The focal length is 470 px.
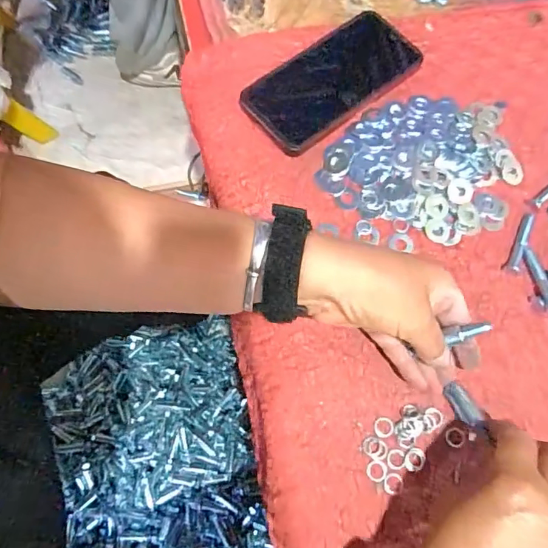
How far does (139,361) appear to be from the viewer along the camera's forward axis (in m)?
0.79

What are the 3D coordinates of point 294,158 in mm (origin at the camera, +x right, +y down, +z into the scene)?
(18, -102, 416)

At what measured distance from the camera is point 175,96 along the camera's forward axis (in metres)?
0.97

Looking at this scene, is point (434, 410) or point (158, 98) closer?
point (434, 410)

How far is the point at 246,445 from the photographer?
0.69m

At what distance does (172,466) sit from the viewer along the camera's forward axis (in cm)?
65.7

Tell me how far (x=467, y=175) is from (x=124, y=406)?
571mm

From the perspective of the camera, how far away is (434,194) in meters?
0.41

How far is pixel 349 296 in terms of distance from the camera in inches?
11.04

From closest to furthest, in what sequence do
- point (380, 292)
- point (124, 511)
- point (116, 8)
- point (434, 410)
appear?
point (380, 292) → point (434, 410) → point (124, 511) → point (116, 8)

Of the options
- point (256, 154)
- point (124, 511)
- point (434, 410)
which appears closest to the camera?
point (434, 410)

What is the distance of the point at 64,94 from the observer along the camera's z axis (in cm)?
100.0

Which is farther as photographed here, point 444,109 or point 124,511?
point 124,511

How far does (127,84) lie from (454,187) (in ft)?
2.63

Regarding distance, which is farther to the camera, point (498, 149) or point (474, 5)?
point (474, 5)

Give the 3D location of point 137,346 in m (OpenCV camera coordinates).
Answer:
(-0.228, 0.121, 0.793)

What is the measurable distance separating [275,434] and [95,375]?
0.51 m

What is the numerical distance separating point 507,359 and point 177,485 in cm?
49.1

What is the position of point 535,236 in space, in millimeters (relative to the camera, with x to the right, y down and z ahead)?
(222, -32, 403)

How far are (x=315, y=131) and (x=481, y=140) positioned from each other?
15.1 cm

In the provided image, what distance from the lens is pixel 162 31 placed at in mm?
836

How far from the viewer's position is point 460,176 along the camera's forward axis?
16.12 inches

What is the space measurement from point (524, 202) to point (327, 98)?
196 millimetres
